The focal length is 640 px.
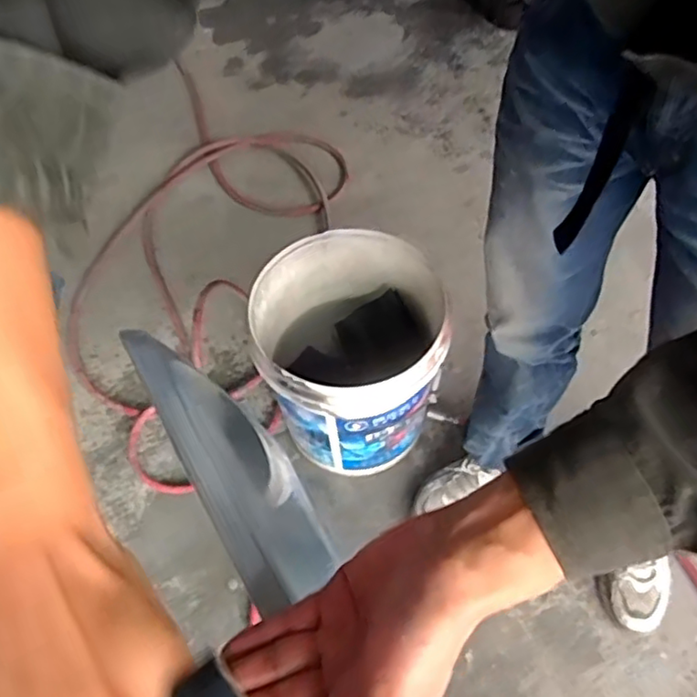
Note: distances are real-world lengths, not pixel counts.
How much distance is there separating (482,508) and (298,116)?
64.14 inches

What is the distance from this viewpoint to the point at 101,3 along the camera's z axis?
0.693ft

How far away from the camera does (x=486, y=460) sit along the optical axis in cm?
105.3

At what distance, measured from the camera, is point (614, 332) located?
135.4cm

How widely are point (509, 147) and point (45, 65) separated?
0.538m

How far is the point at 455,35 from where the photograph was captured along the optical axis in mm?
1901

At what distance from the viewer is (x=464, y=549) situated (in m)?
0.290

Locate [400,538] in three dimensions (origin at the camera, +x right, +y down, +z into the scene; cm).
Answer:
(2.6, 9.4, 31.6)

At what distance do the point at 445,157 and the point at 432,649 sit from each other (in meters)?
1.531

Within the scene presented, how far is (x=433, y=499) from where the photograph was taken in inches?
44.77

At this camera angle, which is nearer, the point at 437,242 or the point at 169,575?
the point at 169,575

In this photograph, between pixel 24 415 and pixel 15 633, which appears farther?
pixel 24 415

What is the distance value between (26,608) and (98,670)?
0.030 meters

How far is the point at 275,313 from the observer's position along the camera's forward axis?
111.6cm

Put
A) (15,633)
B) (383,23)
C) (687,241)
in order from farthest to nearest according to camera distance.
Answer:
(383,23)
(687,241)
(15,633)

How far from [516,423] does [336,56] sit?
1.345 metres

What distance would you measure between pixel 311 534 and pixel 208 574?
241 millimetres

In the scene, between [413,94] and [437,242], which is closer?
[437,242]

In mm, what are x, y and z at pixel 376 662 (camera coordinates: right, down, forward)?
(12, 135, 273)

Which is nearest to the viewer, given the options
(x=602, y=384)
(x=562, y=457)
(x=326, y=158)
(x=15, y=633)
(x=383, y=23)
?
(x=15, y=633)

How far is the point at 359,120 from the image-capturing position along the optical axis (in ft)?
5.669

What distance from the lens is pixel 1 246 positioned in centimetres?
21.5

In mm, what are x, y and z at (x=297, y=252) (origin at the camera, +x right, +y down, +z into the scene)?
(-85, -159, 1056)
